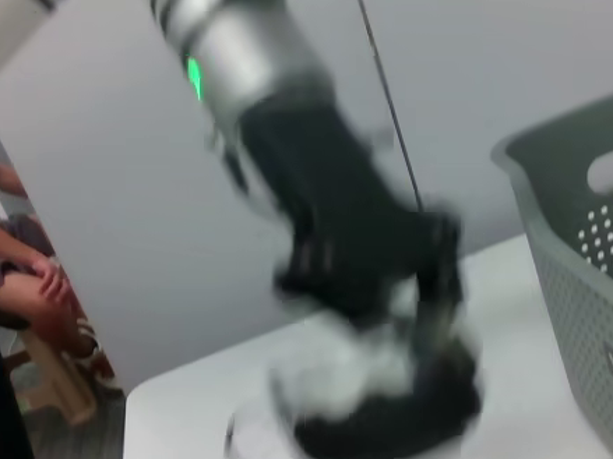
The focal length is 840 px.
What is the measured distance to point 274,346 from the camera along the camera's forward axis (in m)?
0.83

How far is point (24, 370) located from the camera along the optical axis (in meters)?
2.55

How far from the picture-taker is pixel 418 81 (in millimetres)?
885

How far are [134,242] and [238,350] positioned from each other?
6.79 inches

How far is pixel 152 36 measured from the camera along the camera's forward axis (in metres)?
0.84

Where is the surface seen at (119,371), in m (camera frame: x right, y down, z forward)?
(-0.213, 0.162, 0.960)

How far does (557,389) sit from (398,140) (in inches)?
14.64

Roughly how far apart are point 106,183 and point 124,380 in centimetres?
23.2

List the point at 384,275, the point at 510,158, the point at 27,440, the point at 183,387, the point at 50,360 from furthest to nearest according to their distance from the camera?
the point at 50,360
the point at 27,440
the point at 183,387
the point at 510,158
the point at 384,275

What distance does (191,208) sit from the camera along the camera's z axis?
90.5 cm

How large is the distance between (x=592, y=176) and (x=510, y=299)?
0.26 metres

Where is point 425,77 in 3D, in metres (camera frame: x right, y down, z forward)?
(0.123, -0.157, 0.884)

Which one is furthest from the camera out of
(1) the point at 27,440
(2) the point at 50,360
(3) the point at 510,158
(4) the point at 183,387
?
(2) the point at 50,360

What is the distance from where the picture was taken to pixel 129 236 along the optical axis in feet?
2.98

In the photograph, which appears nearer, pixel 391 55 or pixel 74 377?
pixel 391 55

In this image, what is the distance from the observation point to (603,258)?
602mm

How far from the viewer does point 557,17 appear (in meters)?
0.88

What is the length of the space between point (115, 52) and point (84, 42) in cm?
3.0

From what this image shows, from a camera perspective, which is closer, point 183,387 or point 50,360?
point 183,387

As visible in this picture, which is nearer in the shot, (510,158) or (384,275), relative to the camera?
(384,275)

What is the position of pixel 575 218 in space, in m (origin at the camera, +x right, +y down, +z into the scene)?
(0.187, -0.008, 0.588)

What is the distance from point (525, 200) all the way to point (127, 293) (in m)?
0.55

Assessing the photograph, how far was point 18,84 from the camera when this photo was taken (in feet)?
2.78
